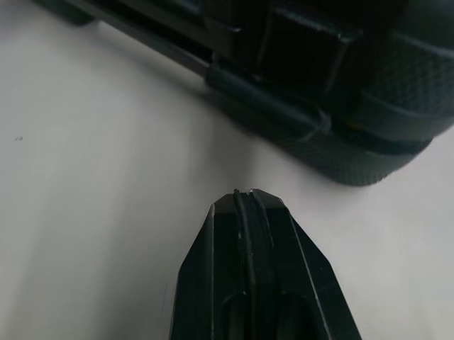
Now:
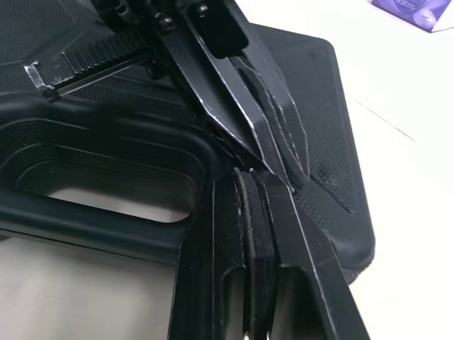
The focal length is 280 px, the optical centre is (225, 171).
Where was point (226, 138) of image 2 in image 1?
moved
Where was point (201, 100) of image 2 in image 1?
moved
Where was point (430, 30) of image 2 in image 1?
out of view
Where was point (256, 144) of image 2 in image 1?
moved
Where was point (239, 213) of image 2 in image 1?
on the gripper
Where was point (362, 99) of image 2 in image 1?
out of view
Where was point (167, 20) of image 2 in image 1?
moved
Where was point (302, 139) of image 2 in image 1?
moved
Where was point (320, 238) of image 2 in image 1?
on the gripper
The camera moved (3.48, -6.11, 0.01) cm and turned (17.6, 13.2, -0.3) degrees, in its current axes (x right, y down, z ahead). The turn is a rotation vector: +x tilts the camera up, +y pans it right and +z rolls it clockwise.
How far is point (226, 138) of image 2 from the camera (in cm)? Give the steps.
Match in image 1: it moved, so can't triangulate
Depth by eye ≈ 9.2 cm
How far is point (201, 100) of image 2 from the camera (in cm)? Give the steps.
Match in image 1: it moved, so can't triangulate
Depth by eye ≈ 8.8 cm
